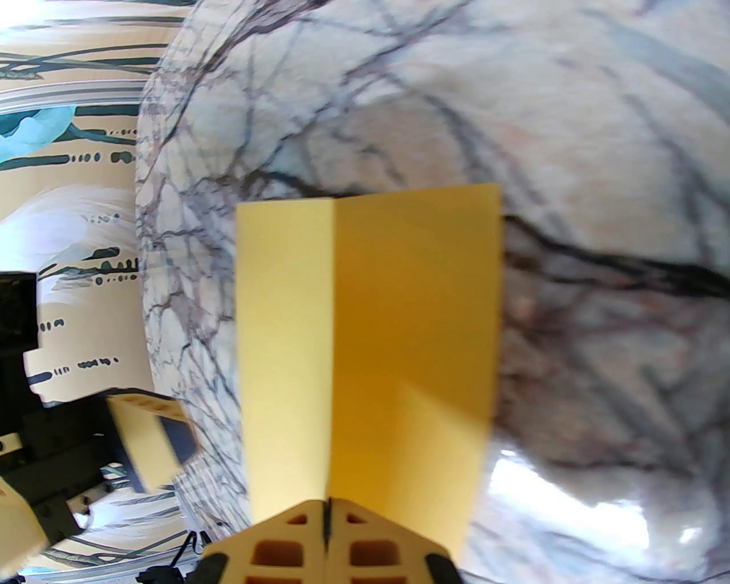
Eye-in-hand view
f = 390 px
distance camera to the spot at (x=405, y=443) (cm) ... 12
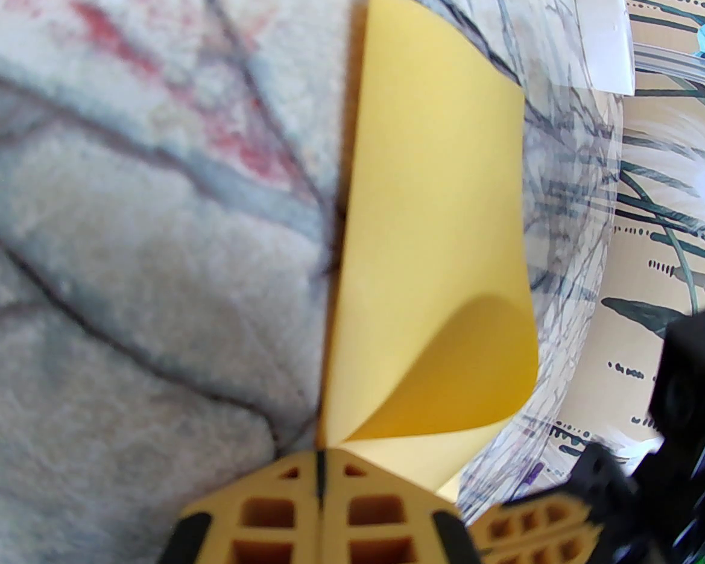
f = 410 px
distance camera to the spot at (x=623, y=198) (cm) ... 55
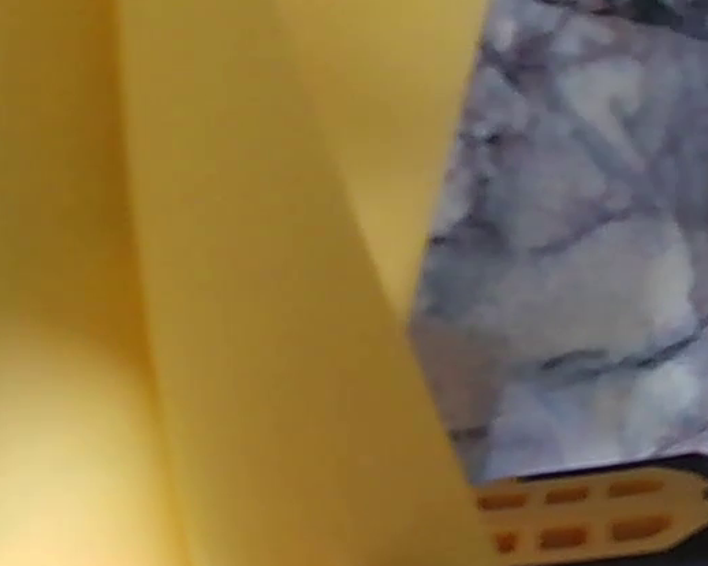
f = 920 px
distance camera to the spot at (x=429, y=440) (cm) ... 9
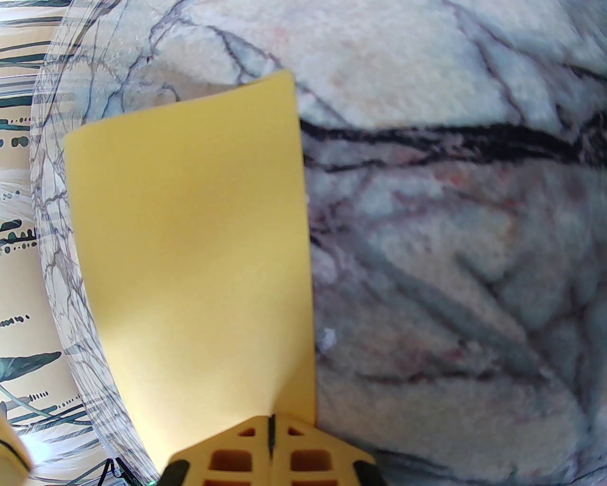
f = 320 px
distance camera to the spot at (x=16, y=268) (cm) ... 47
